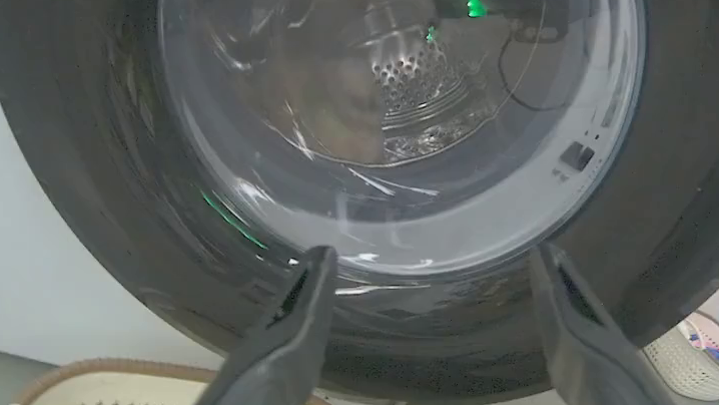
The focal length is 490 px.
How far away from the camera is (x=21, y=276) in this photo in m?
0.479

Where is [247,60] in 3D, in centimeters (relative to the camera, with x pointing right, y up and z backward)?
(-8.5, 11.0, -40.7)

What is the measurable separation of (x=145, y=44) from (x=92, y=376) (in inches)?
10.90

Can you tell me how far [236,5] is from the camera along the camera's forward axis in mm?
383

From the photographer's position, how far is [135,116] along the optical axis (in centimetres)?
37.2

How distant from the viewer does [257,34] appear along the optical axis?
400mm

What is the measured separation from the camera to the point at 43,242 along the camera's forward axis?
0.458 meters

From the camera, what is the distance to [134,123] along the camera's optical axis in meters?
0.373

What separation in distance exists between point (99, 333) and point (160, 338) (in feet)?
0.186

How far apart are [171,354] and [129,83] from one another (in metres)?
0.298

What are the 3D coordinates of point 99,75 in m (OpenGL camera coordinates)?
(-0.168, 0.082, -0.352)

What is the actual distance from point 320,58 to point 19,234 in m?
0.294

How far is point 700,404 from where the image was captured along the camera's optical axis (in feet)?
3.862

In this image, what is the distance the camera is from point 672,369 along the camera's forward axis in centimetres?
118.1

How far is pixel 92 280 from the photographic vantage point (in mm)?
482

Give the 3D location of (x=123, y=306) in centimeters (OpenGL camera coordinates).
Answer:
(-22.2, -10.0, -49.9)
